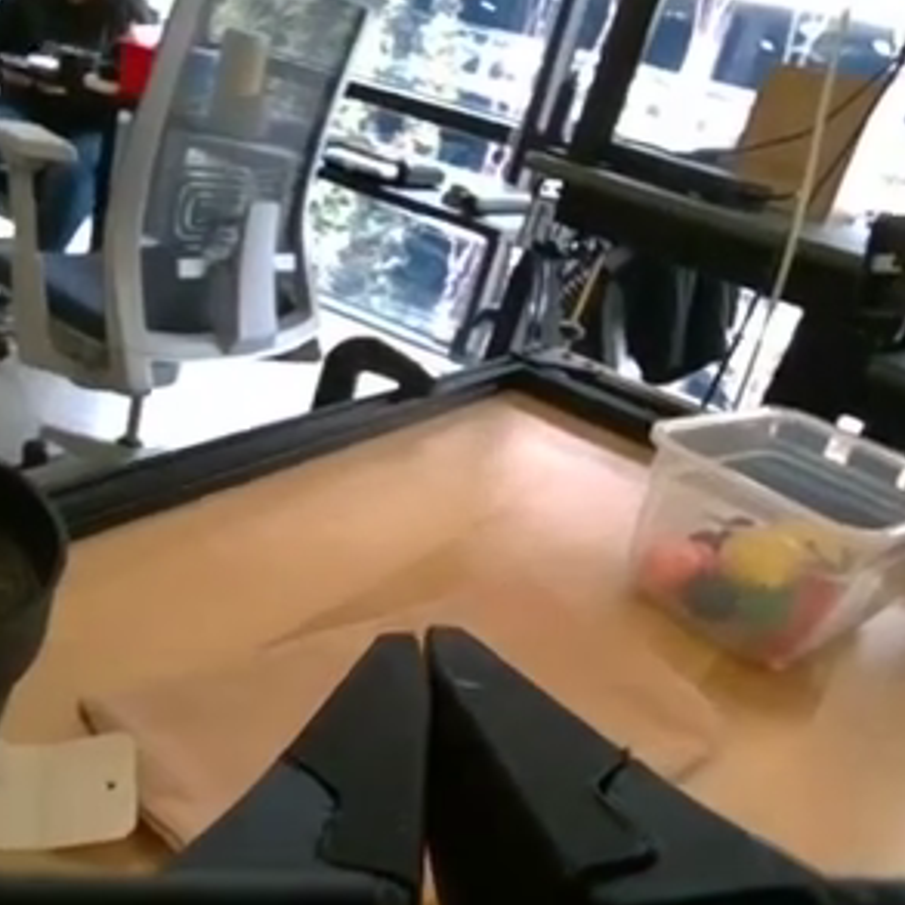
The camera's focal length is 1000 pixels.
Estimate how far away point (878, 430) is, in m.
0.941
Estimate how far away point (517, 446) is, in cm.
68.7
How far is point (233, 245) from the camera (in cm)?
177.4
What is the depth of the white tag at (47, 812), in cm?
30.5
